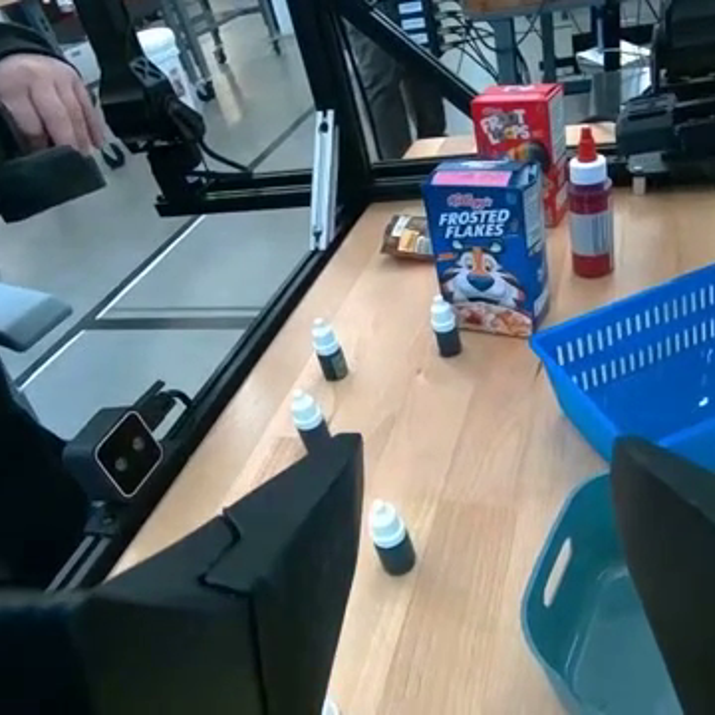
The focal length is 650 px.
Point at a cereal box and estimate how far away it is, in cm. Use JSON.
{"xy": [483, 197], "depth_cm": 42.8}
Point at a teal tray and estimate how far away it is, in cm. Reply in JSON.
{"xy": [588, 636], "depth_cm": 29.3}
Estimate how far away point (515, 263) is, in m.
0.449
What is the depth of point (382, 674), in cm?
30.2
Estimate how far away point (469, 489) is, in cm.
38.0
